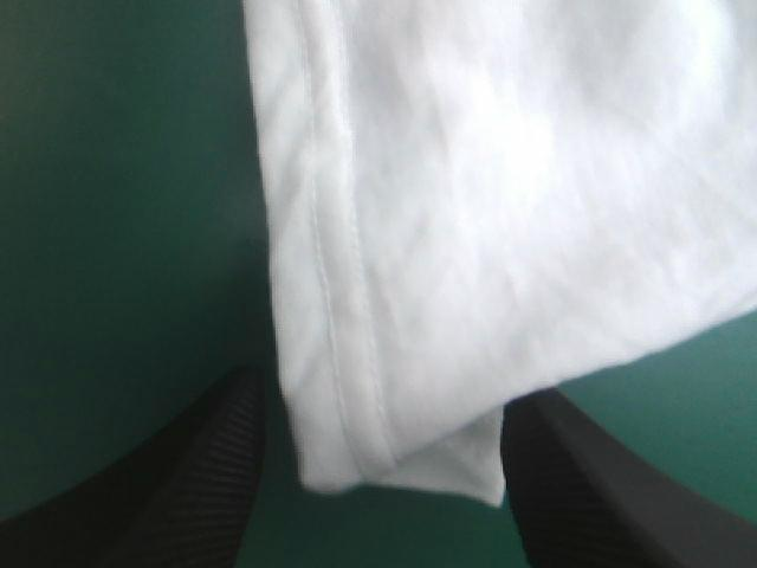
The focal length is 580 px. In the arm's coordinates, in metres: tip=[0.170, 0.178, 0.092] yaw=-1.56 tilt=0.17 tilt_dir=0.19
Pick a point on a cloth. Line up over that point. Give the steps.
Cloth: at (511, 194)
Going straight down, the gripper lands at: (383, 404)
Error right in the image ≈ 0.026 m
Error up in the image ≈ 0.044 m
Image right, in the arm's axes = (cos(yaw), sin(yaw)) = (cos(-1.56), sin(-1.56)) = (0.011, -1.000)
Image up, in the arm's axes = (-sin(yaw), cos(yaw)) = (1.000, 0.011)
Move = error right × image right + error up × image up = 0.026 × (0.011, -1.000) + 0.044 × (1.000, 0.011) = (0.044, -0.026) m
New position = tip + move = (0.170, 0.178) + (0.044, -0.026) = (0.214, 0.152) m
Length of the move = √(0.044² + (-0.026)²) = 0.051 m
Lined up to begin with (within 0.02 m)? 0.051 ≥ 0.02, so no
